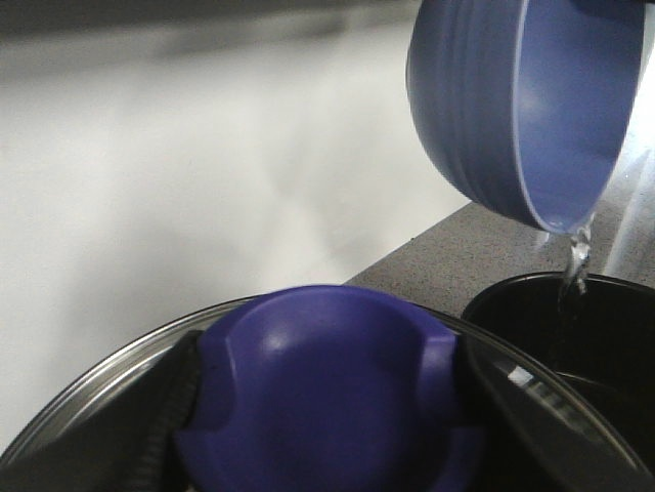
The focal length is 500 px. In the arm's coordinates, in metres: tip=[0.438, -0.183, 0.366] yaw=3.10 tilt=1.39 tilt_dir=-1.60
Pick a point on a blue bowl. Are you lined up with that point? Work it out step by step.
Blue bowl: pixel (533, 79)
Where the gripper would land, going straight down: (326, 368)
Gap right in the image ≈ 0.123 m
Gap up in the image ≈ 0.219 m
Image right, in the arm's axes = (cos(yaw), sin(yaw)) = (cos(3.10), sin(3.10)) = (-0.999, 0.042)
Image up, in the arm's axes = (-sin(yaw), cos(yaw)) = (-0.042, -0.999)
Move = gap right × image right + gap up × image up = 0.123 × (-0.999, 0.042) + 0.219 × (-0.042, -0.999) = (-0.132, -0.214) m
Goal = tip + move = (0.438, -0.183) + (-0.132, -0.214) = (0.306, -0.397) m
Length of the move = √((-0.132)² + (-0.214)²) = 0.251 m
Lined up (within 0.02 m)? 0.251 ≥ 0.02, so no
